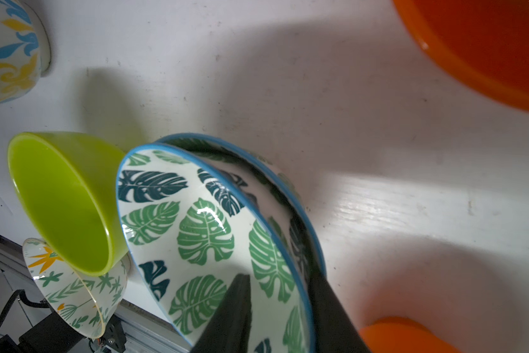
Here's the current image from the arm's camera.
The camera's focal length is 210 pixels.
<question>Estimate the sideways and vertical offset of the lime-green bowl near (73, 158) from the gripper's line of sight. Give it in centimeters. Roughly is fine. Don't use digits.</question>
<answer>Thirteen centimetres left; three centimetres up.</answer>
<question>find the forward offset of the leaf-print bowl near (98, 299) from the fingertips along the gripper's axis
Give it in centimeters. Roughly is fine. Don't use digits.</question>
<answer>Six centimetres.</answer>
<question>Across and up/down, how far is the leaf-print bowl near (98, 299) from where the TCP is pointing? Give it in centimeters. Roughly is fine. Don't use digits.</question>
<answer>Seventeen centimetres left; eleven centimetres down.</answer>
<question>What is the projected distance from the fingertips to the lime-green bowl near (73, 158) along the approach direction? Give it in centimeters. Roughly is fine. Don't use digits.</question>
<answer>Six centimetres.</answer>
